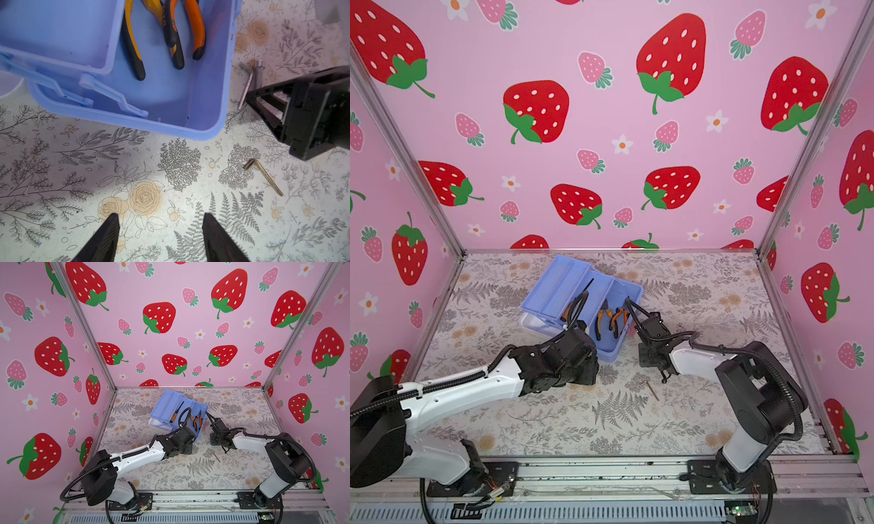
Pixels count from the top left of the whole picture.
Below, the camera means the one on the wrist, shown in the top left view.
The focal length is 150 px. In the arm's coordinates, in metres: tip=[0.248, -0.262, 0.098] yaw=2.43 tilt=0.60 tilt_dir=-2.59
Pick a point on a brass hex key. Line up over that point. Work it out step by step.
Brass hex key: pixel (268, 176)
Where the gripper would land: (145, 189)
Offset right in the image ≈ 0.178 m
Offset up in the image ≈ 0.010 m
Image right, in the arm's axes = (cos(yaw), sin(yaw)) = (cos(2.43), sin(2.43)) = (-0.757, 0.653)
Image up, in the arm's axes = (-sin(yaw), cos(yaw)) = (-0.653, -0.757)
Move = offset right · image right + offset up · image up = 0.178 · (-0.757, 0.653) + 0.010 · (-0.653, -0.757) = (-0.141, 0.109) m
Goal = tip + move = (0.248, -0.262) + (-0.141, 0.109) = (0.107, -0.153) m
Distance to move = √((-0.141)² + 0.109²) = 0.178 m
Lined up before the move (within 0.02 m)? 0.178 ≥ 0.02, so no
